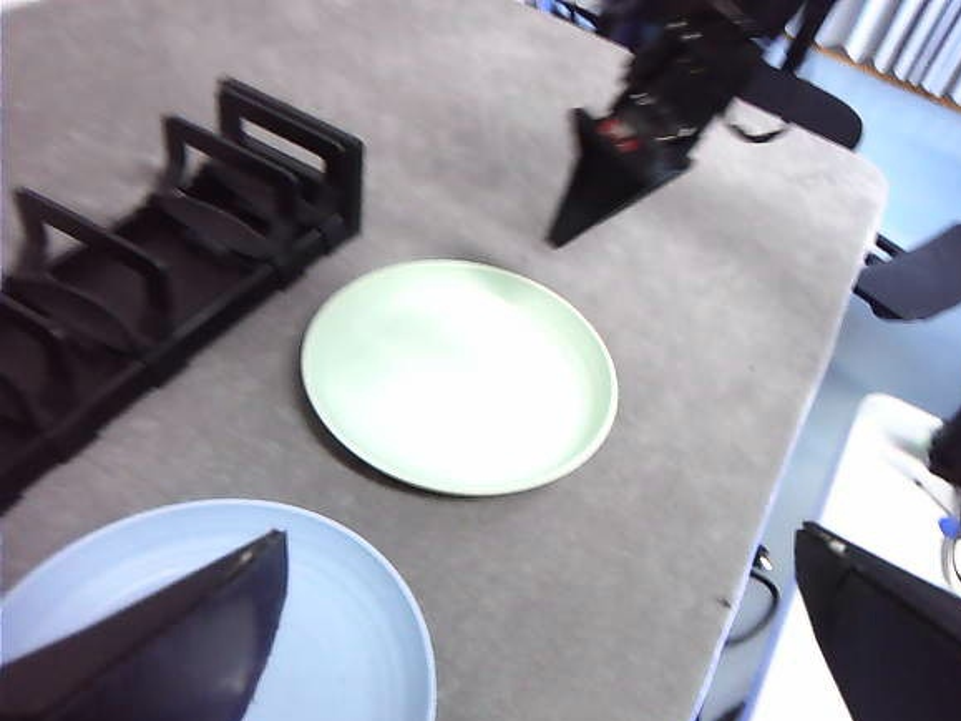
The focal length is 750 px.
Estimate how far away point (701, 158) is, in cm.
76.2
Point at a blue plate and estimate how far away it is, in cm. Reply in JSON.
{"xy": [357, 667], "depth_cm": 36.8}
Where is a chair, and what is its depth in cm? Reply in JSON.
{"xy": [938, 268], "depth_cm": 130.9}
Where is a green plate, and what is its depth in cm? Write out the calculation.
Location: (457, 374)
Edge pixels: (301, 377), (616, 377)
Apparent span = 616 - 301 = 315 px
True span ≈ 20.9 cm
Depth = focal length × true span / apparent span = 750 × 20.9 / 315 = 49.8 cm
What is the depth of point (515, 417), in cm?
49.3
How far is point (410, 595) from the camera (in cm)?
37.3
